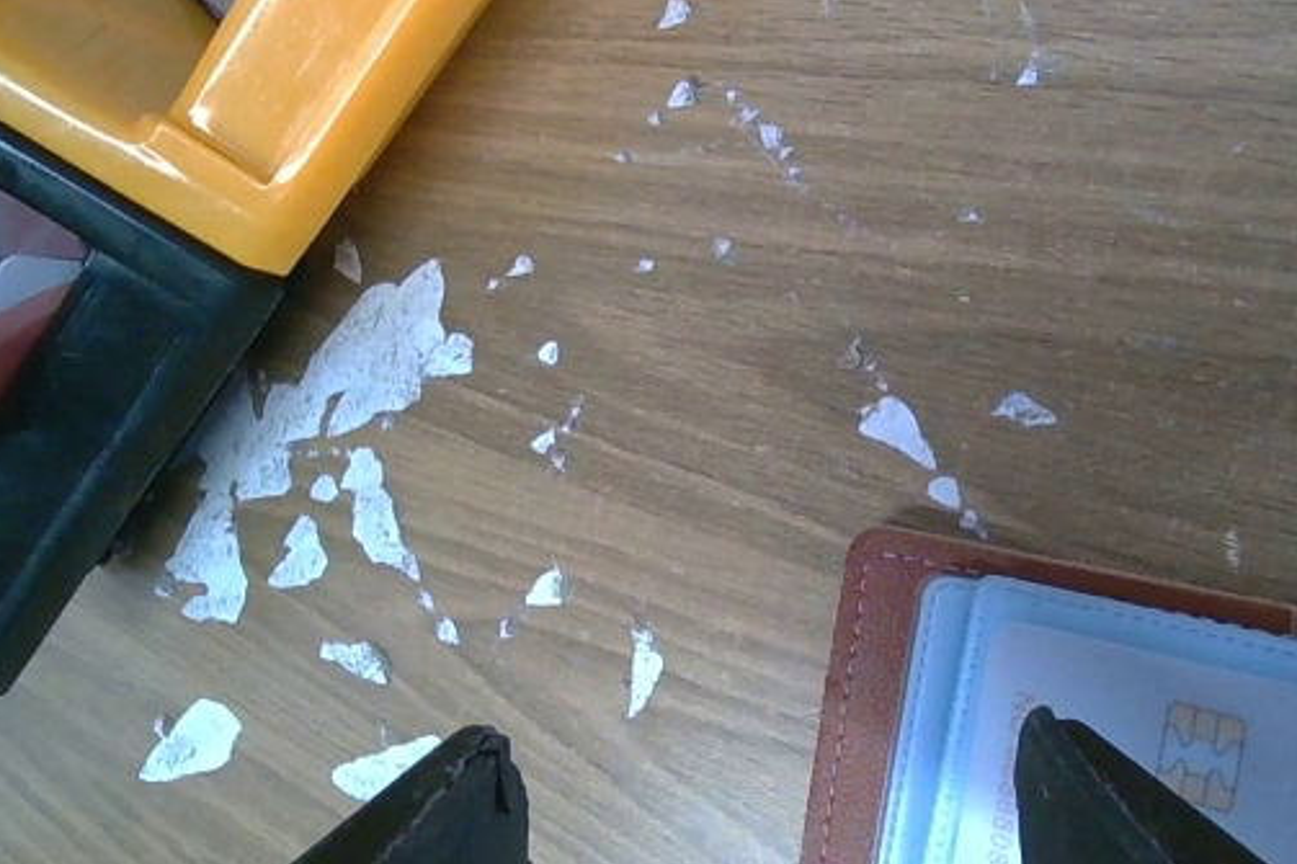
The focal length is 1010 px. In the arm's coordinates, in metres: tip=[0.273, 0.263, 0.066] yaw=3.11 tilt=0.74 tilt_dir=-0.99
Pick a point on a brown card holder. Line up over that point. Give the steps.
Brown card holder: pixel (893, 566)
Where the gripper would land: (927, 716)
Gap right in the picture ≈ -0.006 m
Gap up in the picture ≈ 0.020 m
Picture right, in the arm's axes = (cos(yaw), sin(yaw)) = (cos(3.11), sin(3.11)) = (-1.000, 0.032)
Picture up, in the arm's axes = (-sin(yaw), cos(yaw)) = (-0.032, -1.000)
Move = gap right × picture right + gap up × picture up = -0.006 × (-1.000, 0.032) + 0.020 × (-0.032, -1.000) = (0.005, -0.020) m
Target = tip + move = (0.273, 0.263) + (0.005, -0.020) = (0.278, 0.243) m
Length of the move = √(0.005² + (-0.020)²) = 0.021 m
Lined up before moving (within 0.02 m)? 0.021 ≥ 0.02, so no
